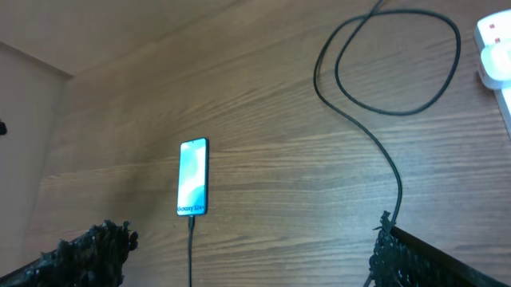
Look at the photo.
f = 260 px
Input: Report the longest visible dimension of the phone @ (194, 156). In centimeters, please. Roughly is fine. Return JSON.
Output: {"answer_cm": 16}
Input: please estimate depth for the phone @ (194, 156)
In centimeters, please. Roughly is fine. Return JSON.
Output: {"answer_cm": 55}
